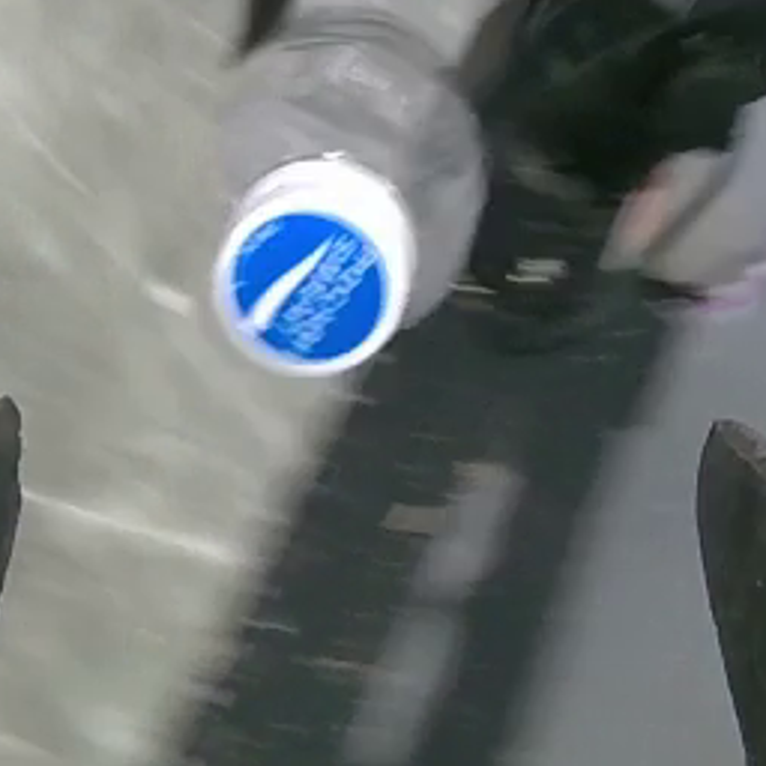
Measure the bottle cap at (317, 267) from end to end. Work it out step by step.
Physical span: about 3.7 cm
Edges: (282, 373), (352, 163)
Apparent span = sqrt((352 - 282)^2 + (373 - 163)^2) = 221 px
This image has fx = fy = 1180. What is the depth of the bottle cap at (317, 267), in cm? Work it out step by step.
Distance from the camera = focal length * physical span / apparent span = 1180 * 3.7 / 221 = 19.8 cm
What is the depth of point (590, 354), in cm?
50.3
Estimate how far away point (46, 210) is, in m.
0.42
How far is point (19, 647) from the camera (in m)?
0.36
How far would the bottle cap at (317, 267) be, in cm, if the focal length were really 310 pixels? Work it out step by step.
Distance from the camera = focal length * physical span / apparent span = 310 * 3.7 / 221 = 5.2 cm
